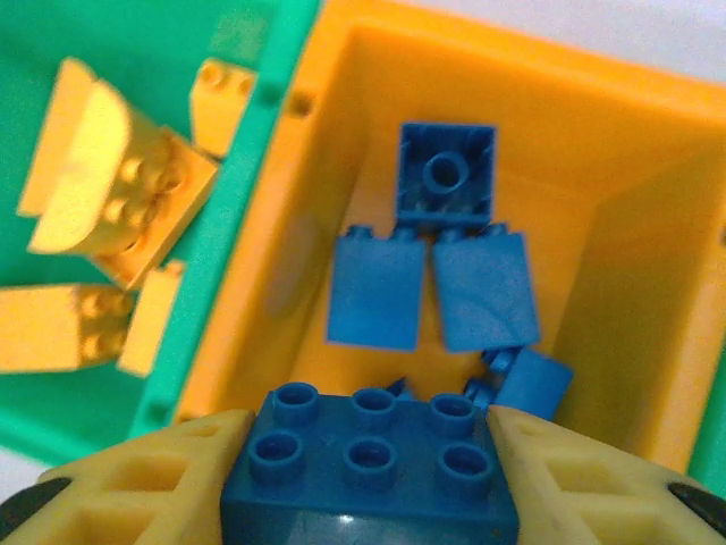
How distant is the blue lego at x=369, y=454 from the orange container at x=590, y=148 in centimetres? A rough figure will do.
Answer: 12
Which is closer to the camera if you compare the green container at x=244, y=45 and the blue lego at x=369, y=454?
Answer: blue lego
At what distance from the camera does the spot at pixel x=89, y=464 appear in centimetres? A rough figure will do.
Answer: 7
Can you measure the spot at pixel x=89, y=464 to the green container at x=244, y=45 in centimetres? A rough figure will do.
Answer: 14
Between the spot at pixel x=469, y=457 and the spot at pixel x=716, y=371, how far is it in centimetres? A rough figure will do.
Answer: 7
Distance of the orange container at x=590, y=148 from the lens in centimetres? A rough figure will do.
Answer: 14
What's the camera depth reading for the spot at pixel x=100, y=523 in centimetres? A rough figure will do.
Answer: 6
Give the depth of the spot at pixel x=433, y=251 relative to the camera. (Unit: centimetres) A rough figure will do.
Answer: 15
